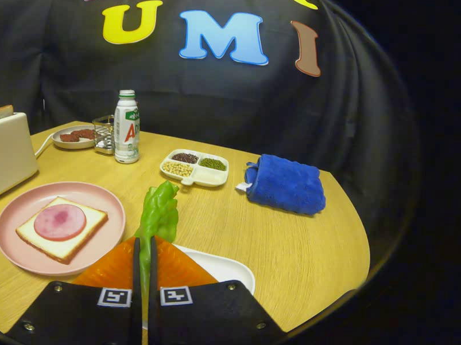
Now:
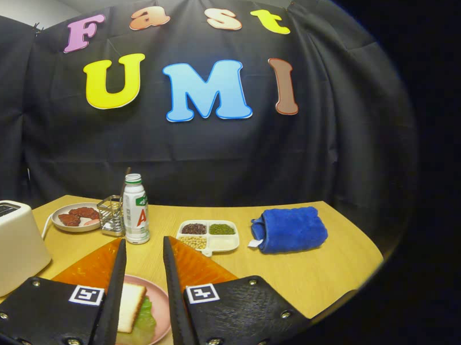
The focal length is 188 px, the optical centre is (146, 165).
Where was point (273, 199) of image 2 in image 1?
[278, 153]
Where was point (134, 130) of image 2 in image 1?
[146, 65]
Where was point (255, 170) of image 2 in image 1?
[265, 119]
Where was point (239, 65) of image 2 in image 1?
[259, 19]
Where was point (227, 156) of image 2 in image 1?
[237, 99]
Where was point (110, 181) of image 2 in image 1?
hidden
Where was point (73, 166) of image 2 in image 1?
[84, 98]
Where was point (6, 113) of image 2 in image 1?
[24, 52]
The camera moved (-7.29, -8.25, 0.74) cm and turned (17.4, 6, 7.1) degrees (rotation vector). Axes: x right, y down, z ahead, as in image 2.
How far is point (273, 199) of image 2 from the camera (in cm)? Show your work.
In image 1: (278, 153)
Lens distortion: too large to triangulate
Depth by eye ≈ 66.3 cm
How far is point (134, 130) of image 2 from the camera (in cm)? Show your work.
In image 1: (146, 65)
Lens distortion: too large to triangulate
Depth by eye ≈ 79.0 cm
